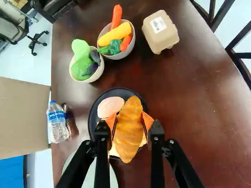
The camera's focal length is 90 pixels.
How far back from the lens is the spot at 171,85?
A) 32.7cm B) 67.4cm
A
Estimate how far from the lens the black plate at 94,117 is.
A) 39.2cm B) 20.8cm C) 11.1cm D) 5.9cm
A
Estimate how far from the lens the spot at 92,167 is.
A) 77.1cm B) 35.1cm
B
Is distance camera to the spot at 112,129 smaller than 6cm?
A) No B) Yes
A
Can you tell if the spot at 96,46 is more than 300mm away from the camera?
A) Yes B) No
A
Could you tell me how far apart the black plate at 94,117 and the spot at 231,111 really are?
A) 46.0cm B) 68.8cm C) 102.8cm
A
